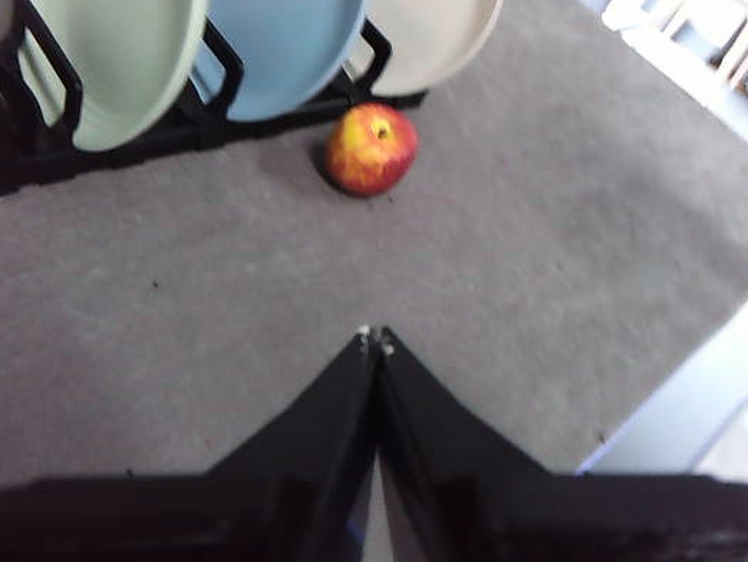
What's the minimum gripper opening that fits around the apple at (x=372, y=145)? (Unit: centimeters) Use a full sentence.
The physical width of the apple at (x=372, y=145) comes out to 6.8 centimeters.
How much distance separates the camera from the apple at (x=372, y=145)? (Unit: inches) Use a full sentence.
The distance from the camera to the apple at (x=372, y=145) is 20.1 inches.
